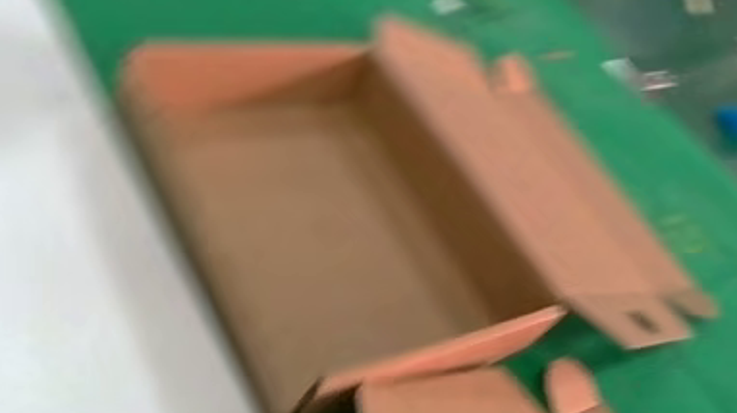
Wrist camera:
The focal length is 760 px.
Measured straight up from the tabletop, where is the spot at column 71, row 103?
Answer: 0mm
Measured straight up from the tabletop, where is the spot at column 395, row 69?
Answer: 47mm
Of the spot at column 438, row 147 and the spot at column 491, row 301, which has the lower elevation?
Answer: The spot at column 491, row 301
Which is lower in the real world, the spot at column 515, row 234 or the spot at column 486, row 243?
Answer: The spot at column 486, row 243
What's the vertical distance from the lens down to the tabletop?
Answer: 333mm
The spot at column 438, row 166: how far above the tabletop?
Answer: 31mm
